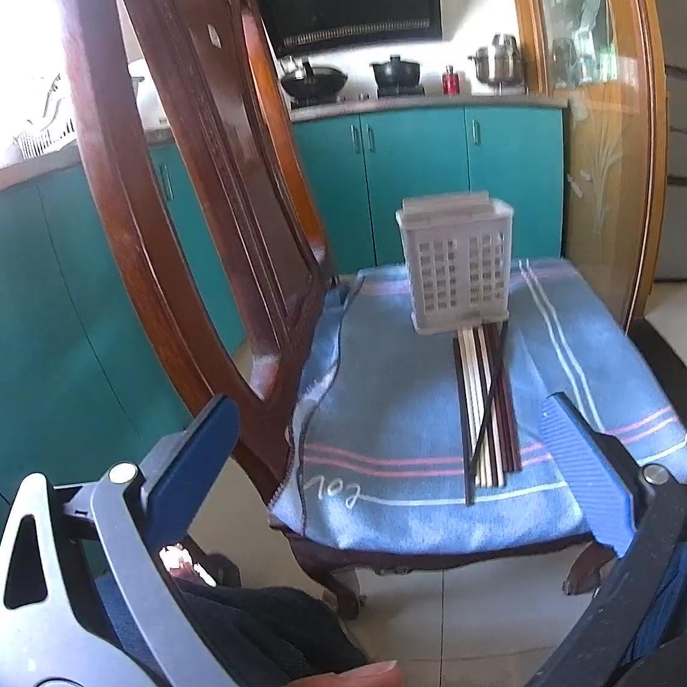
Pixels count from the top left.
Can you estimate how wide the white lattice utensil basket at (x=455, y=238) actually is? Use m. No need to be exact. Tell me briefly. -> I'd estimate 0.13 meters.
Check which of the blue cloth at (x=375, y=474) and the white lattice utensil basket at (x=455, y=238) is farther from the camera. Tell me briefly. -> Looks like the white lattice utensil basket.
